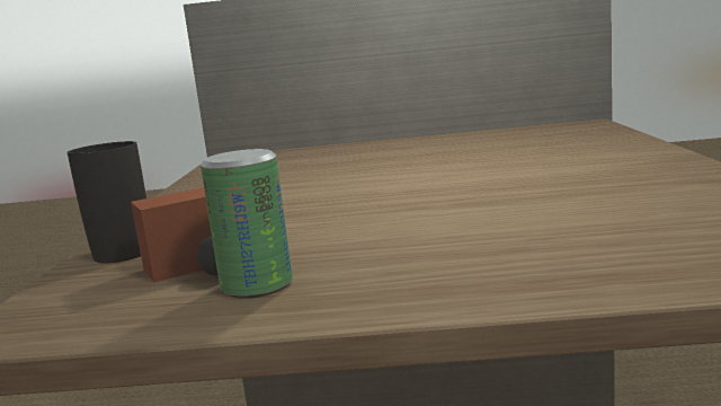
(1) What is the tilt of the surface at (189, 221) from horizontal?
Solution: 90°
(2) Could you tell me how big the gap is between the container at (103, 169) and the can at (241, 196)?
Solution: 0.161 meters
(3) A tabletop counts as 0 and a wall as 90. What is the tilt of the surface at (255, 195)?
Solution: 90°
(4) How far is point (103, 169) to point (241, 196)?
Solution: 0.225 meters
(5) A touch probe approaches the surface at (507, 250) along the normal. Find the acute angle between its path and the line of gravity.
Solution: 0°
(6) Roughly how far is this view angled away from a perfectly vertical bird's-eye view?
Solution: 76°
